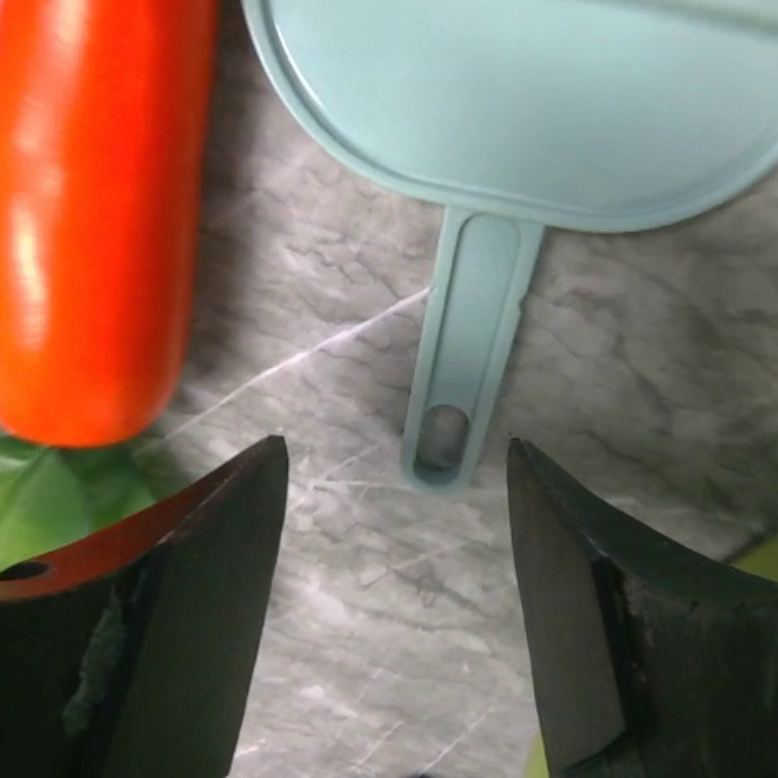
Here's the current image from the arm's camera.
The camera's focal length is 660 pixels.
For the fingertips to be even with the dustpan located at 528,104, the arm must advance 5.3 cm.
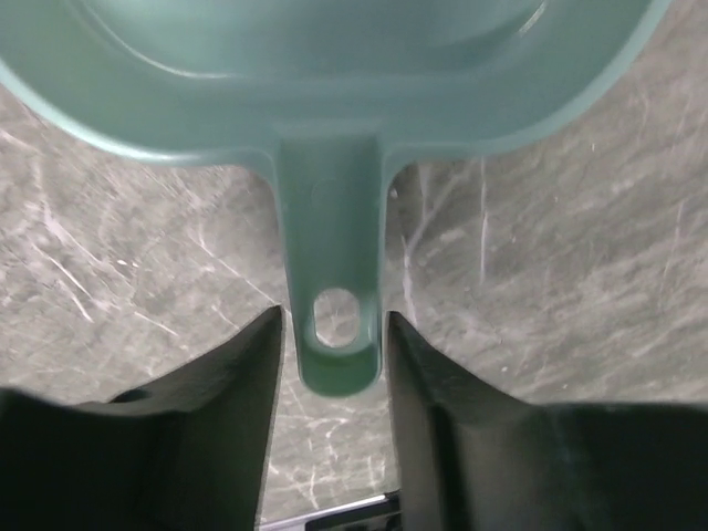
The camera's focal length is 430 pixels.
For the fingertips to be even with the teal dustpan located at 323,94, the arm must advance 2.4 cm.
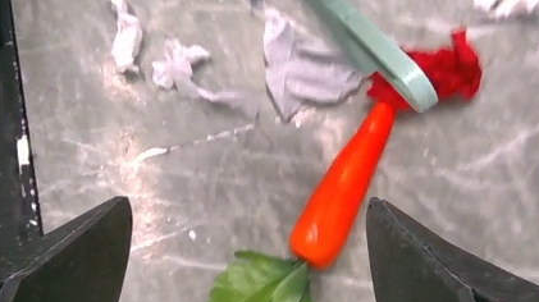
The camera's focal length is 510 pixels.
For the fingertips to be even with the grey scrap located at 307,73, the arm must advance 28.1 cm.
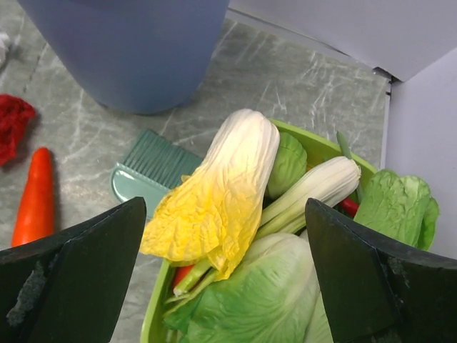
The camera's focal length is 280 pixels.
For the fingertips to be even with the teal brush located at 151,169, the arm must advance 18.8 cm.
